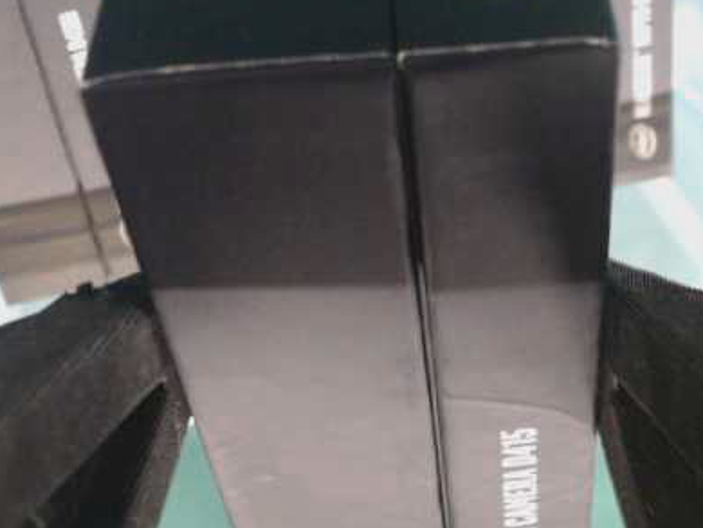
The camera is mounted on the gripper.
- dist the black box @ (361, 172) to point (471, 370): 3.7 cm
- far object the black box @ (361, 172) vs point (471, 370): Point (471, 370)
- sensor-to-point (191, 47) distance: 11.8 cm
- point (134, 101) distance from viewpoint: 11.8 cm
